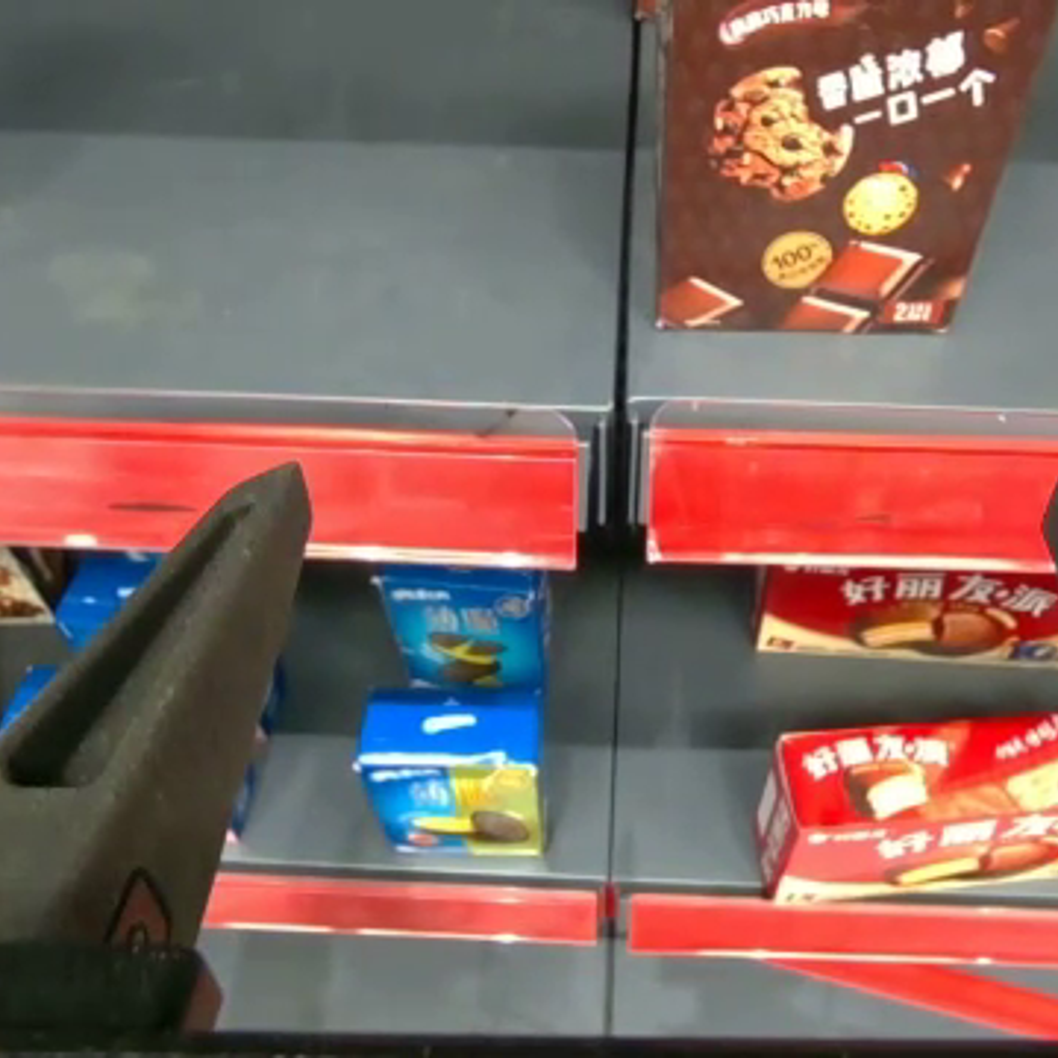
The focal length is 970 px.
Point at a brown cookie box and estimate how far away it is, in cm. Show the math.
Location: (859, 163)
Endpoints: (659, 167), (1006, 167)
Apparent size = 1006 - 659 = 347 px
Real size ≈ 9.8 cm
Depth = focal length * real size / apparent size = 970 * 9.8 / 347 = 27.4 cm
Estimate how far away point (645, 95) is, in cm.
40.2
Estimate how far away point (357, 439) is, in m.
0.28
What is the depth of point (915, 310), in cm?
30.7
